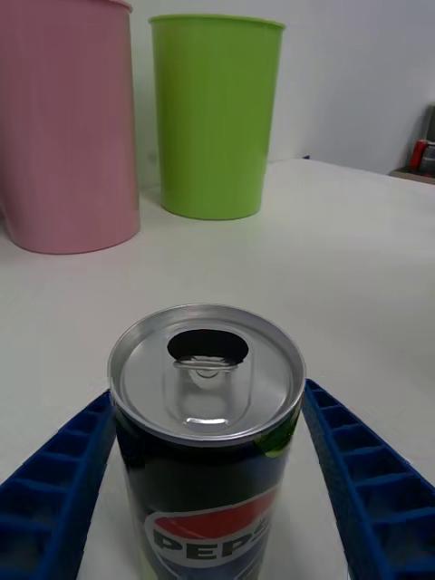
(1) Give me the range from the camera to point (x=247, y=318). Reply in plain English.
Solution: The estimated depth of point (x=247, y=318) from the camera is 4.5 inches.
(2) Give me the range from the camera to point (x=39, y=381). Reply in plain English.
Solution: The estimated depth of point (x=39, y=381) from the camera is 8.8 inches.
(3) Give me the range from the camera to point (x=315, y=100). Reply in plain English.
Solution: The estimated depth of point (x=315, y=100) from the camera is 32.0 inches.
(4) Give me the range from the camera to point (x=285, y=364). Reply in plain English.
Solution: The estimated depth of point (x=285, y=364) from the camera is 3.9 inches.
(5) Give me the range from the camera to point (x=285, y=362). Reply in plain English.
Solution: The estimated depth of point (x=285, y=362) from the camera is 4.0 inches.
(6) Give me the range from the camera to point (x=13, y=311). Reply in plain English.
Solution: The estimated depth of point (x=13, y=311) from the camera is 11.4 inches.
